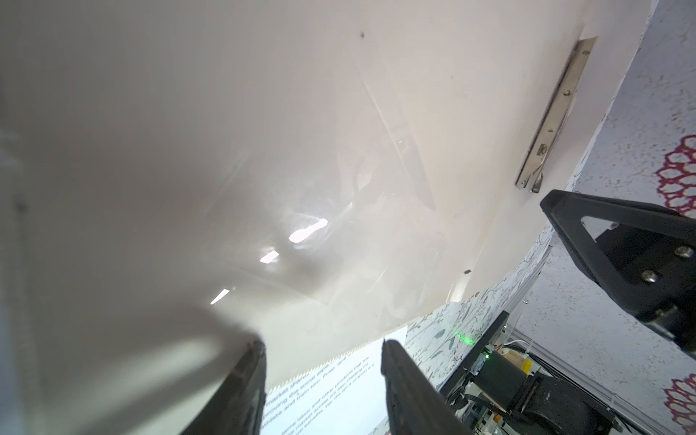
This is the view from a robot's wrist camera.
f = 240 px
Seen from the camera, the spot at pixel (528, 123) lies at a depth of 15 centimetres.
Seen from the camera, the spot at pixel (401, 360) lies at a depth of 8 centimetres.
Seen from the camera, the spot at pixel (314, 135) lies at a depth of 7 centimetres.
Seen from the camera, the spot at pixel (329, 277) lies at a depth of 10 centimetres.
